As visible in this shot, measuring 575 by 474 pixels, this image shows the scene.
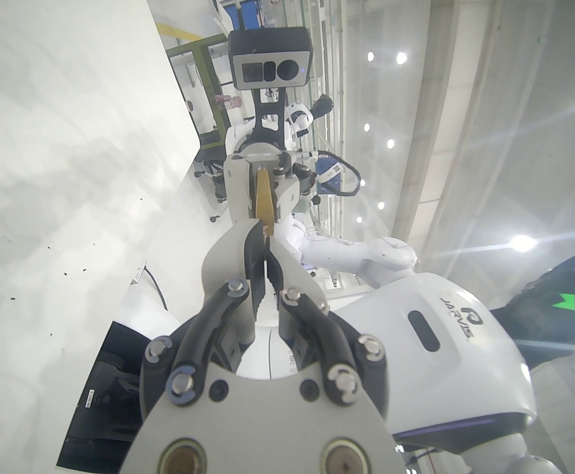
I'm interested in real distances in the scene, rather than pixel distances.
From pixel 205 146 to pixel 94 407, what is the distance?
5.635ft

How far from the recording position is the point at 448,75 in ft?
8.90

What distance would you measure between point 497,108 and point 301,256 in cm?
394.7

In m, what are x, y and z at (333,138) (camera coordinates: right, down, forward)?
(1.493, -2.451, 5.169)

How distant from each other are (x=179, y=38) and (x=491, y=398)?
3.43 metres

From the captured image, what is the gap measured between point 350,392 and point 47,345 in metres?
0.24

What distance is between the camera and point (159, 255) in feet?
4.40

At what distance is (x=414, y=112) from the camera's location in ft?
11.64

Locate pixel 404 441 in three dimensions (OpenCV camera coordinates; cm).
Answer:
(21.1, 32.1, 31.4)

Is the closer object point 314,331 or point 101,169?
point 314,331

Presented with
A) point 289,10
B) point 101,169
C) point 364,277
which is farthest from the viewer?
point 289,10

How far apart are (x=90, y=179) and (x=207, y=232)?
78.81 inches

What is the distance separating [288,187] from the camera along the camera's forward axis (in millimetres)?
157

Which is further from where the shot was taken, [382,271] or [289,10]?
[289,10]

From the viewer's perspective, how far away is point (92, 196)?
24.1cm

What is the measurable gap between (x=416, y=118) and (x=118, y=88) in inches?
186.58

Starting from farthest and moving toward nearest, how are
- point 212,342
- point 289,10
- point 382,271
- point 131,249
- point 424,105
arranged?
point 289,10
point 424,105
point 382,271
point 131,249
point 212,342

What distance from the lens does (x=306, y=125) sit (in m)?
2.28

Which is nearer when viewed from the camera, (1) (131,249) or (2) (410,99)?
(1) (131,249)

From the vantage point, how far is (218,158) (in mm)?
2026

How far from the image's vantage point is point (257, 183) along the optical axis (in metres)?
0.14

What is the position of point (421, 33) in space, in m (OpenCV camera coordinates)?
(2.239, -3.088, 2.909)

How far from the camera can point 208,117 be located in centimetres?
248.6
